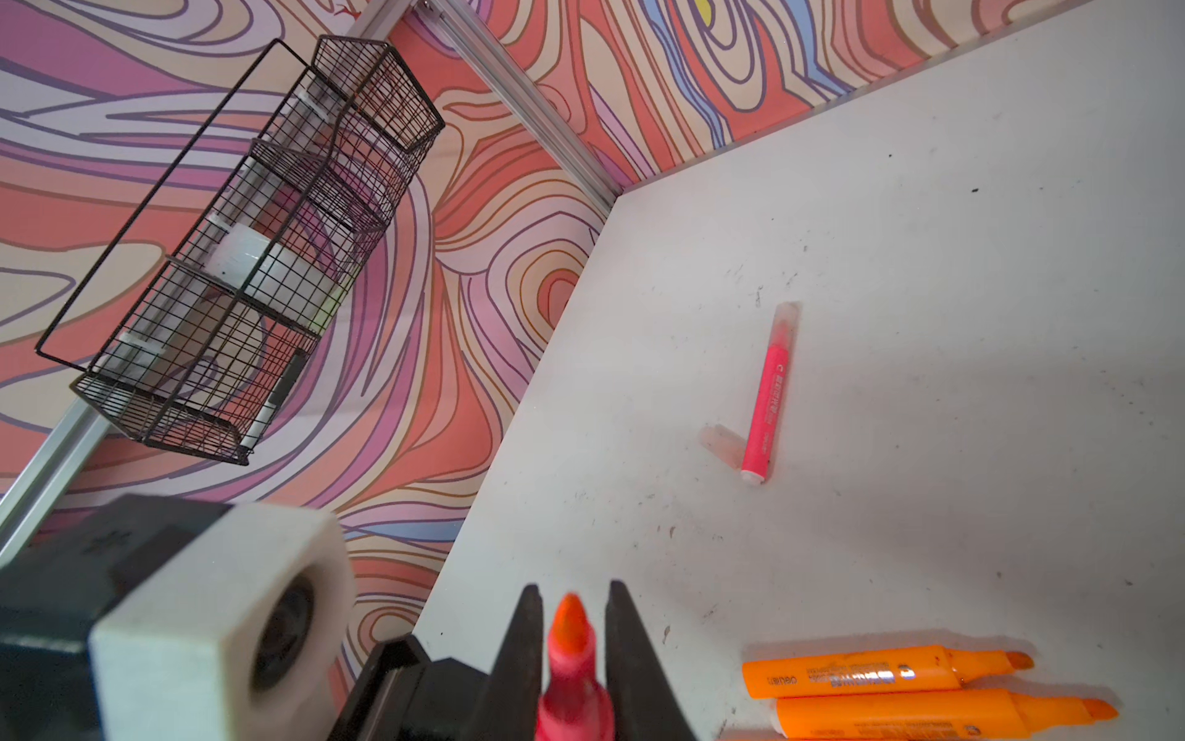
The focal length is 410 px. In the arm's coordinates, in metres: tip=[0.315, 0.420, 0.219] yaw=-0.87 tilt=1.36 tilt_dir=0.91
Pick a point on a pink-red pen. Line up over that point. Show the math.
Pink-red pen: pixel (569, 667)
Spot straight below the gripper: (856, 715)
Offset right in the picture ≈ 0.011 m, after correcting for the viewing angle (in raw pixels, the point is left of the landing spot)
Offset up in the picture ≈ -0.015 m, after correcting for the viewing angle (in raw pixels, the point is above the landing spot)
Picture right, in the arm's axes = (cos(yaw), sin(yaw)) = (cos(-0.87), sin(-0.87)) = (0.645, -0.764)
Picture up, in the arm's axes = (-sin(yaw), cos(yaw)) = (0.764, 0.645)
Move = offset right × picture right + offset up × picture up = 0.011 × (0.645, -0.764) + (-0.015) × (0.764, 0.645) = (-0.004, -0.018) m
Goal = tip + move = (0.315, 0.420) + (-0.004, -0.018) = (0.311, 0.402) m
Length of the move = √((-0.004)² + (-0.018)²) = 0.018 m
Lined up before moving (within 0.02 m)? 0.018 < 0.02, so yes
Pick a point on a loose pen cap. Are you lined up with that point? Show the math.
Loose pen cap: pixel (721, 442)
Spot straight below the gripper: (856, 715)
Offset right in the picture ≈ -0.020 m
Offset up in the picture ≈ 0.156 m
Picture right, in the arm's axes = (cos(yaw), sin(yaw)) = (cos(-0.87), sin(-0.87)) = (0.645, -0.764)
Picture up, in the arm's axes = (-sin(yaw), cos(yaw)) = (0.764, 0.645)
Move = offset right × picture right + offset up × picture up = -0.020 × (0.645, -0.764) + 0.156 × (0.764, 0.645) = (0.106, 0.116) m
Goal = tip + move = (0.315, 0.420) + (0.106, 0.116) = (0.421, 0.536) m
Length of the move = √(0.106² + 0.116²) = 0.157 m
Lined up (within 0.02 m)? 0.157 ≥ 0.02, so no
